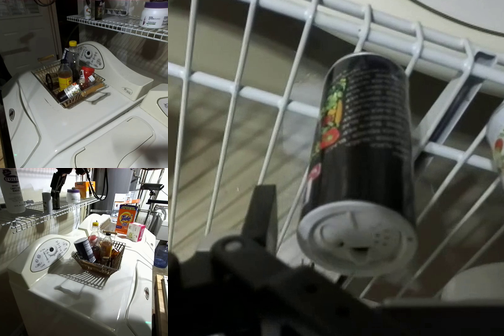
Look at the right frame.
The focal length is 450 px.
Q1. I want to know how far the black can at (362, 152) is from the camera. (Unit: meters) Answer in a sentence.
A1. The black can at (362, 152) appears at a camera distance of 0.157 m.

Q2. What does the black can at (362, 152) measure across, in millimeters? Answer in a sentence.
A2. From the image, the width of the black can at (362, 152) is estimated at 38 mm.

